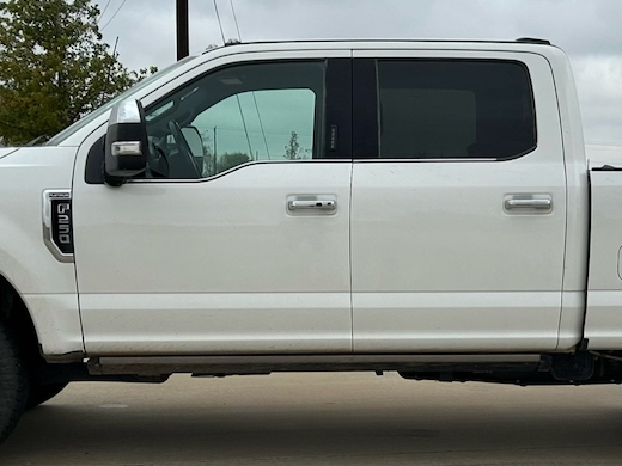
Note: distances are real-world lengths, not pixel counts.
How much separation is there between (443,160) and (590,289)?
0.92 meters

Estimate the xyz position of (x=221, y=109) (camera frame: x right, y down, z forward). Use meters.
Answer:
(-0.42, -0.59, 6.05)

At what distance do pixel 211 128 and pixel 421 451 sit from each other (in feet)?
6.55

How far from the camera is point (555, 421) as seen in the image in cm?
749

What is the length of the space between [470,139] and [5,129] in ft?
88.1

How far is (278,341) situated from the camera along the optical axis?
19.3 ft

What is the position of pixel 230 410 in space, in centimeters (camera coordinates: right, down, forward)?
(-50, 110, 785)

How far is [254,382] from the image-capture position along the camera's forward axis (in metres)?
8.99

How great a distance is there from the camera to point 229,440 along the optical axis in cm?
686

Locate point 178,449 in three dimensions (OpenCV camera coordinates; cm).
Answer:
(-68, 112, 660)

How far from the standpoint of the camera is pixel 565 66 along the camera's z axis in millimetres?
6165

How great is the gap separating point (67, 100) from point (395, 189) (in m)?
26.7

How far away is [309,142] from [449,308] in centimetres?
103

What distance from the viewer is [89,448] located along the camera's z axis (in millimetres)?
6649

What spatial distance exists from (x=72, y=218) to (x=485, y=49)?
2138 mm

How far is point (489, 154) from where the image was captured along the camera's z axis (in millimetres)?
5997

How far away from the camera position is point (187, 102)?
606cm

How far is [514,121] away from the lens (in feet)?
19.8
